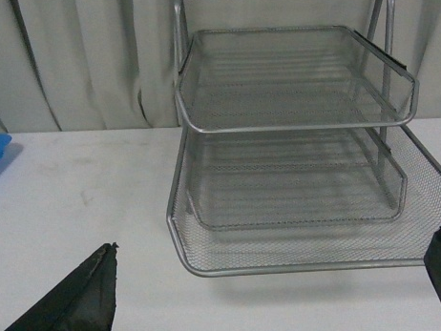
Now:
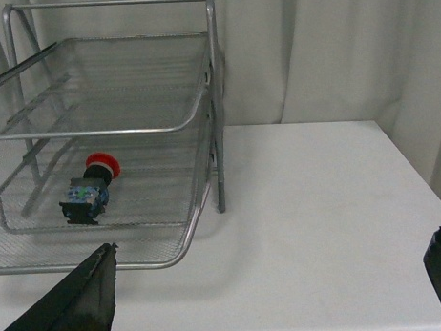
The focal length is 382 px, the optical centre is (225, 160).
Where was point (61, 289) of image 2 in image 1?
on the gripper
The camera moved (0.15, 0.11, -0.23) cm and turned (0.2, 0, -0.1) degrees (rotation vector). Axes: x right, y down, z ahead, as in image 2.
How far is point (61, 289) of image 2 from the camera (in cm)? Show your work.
Match in image 1: it moves with the camera, so can't triangulate
Depth ≈ 7.9 cm
